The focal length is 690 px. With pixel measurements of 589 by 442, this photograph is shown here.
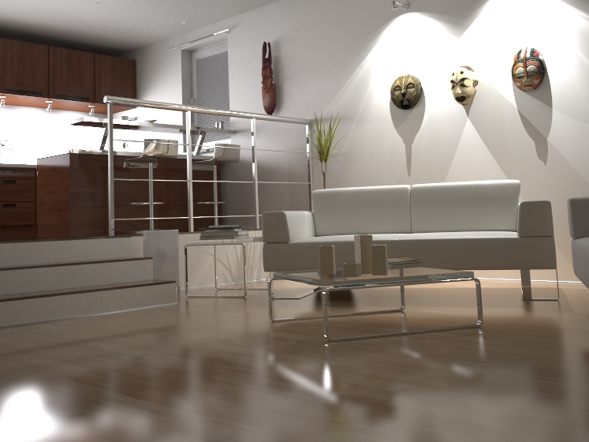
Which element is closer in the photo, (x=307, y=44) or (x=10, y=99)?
(x=307, y=44)

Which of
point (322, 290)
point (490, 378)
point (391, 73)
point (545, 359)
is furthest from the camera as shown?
point (391, 73)

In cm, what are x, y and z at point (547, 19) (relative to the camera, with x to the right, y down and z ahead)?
(190, -151, 516)

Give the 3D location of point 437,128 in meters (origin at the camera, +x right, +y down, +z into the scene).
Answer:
(1.20, -0.78, 5.83)

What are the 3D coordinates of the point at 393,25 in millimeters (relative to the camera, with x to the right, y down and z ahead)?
(885, -1745, 6080)

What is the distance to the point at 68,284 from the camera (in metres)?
4.27

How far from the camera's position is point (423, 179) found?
5941 millimetres

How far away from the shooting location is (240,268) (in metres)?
6.02

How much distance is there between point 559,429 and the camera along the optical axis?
174 cm

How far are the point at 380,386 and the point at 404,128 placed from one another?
13.5 feet

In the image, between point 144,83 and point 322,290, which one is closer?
point 322,290

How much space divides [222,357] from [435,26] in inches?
159

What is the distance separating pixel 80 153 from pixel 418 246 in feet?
12.5

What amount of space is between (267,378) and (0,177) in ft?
19.9

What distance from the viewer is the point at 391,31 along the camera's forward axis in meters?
6.09

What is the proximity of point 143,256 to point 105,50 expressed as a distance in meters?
4.83

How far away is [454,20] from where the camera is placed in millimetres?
5671

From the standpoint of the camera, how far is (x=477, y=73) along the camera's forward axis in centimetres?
556

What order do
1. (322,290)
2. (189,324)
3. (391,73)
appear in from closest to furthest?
(189,324) → (322,290) → (391,73)

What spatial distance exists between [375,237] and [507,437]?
108 inches

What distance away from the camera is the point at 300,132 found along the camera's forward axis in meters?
6.86

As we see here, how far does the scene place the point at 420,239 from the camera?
4.28 m

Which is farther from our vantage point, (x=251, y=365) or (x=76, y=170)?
(x=76, y=170)
